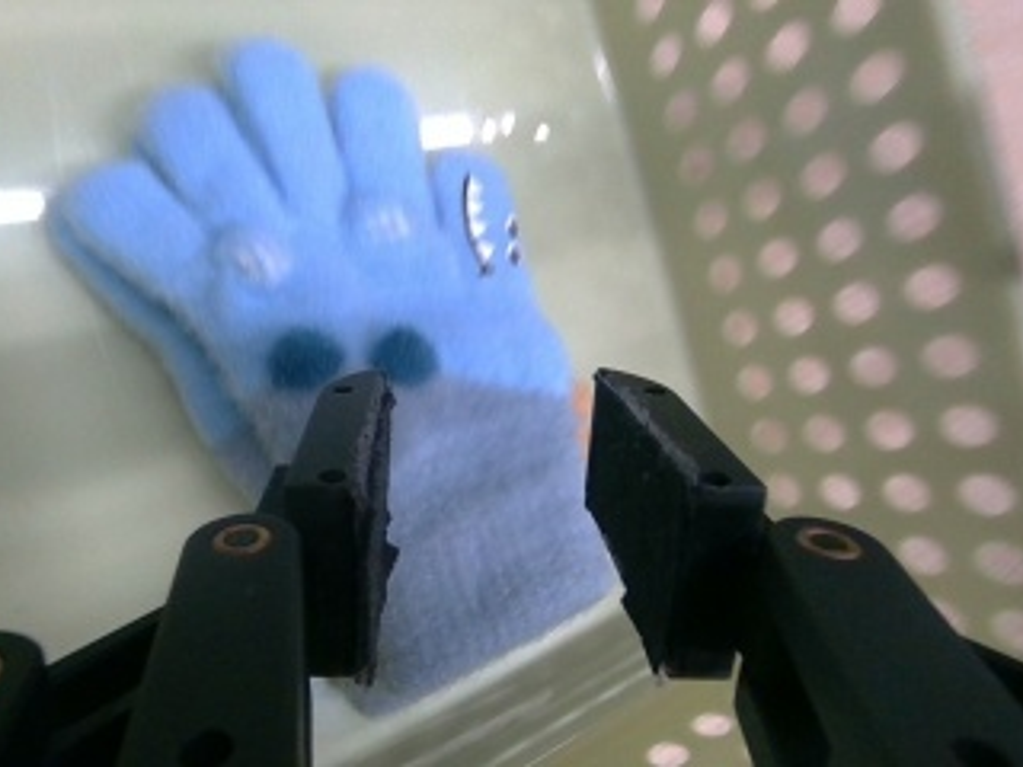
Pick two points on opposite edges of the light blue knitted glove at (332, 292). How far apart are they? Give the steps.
Physical span: about 12.6 cm
Opposite edges: (199, 87), (551, 628)
Span in pixels = sqrt((551 - 199)^2 + (628 - 87)^2) = 645 px
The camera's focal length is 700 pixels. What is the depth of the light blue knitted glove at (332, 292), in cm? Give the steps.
Distance = focal length * physical span / span in pixels = 700 * 12.6 / 645 = 13.7 cm
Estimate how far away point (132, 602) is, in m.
0.140
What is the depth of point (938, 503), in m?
0.152
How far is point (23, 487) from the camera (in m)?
0.134
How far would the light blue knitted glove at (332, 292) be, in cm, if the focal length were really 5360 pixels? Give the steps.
Distance = focal length * physical span / span in pixels = 5360 * 12.6 / 645 = 104.7 cm
